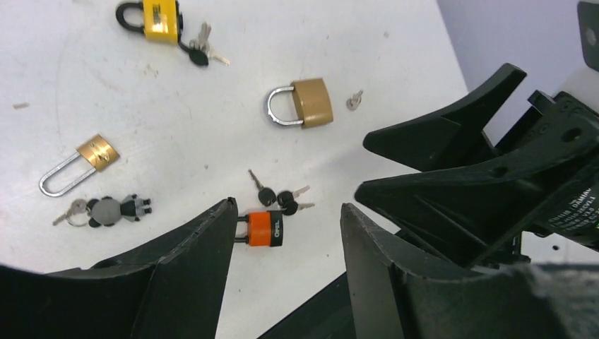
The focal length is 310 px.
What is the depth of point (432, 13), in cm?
61.4
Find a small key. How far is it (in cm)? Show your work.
Position in the image: (267, 197)
Endpoints: (248, 169), (272, 204)
Apparent span = sqrt((272 - 248)**2 + (204 - 169)**2) = 42 px
Real span ~ 5.4 cm
Depth = focal length * real span / apparent span = 310 * 5.4 / 42 = 39.9 cm
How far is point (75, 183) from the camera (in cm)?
30.4
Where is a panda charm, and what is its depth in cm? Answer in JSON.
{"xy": [107, 210], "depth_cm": 30.7}
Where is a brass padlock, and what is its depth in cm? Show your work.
Position in the image: (309, 90)
Endpoints: (293, 82), (302, 126)
Apparent span = sqrt((302 - 293)**2 + (126 - 82)**2) = 45 px
Real span ~ 6.1 cm
Depth = focal length * real span / apparent span = 310 * 6.1 / 45 = 42.0 cm
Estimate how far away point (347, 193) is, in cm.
46.9
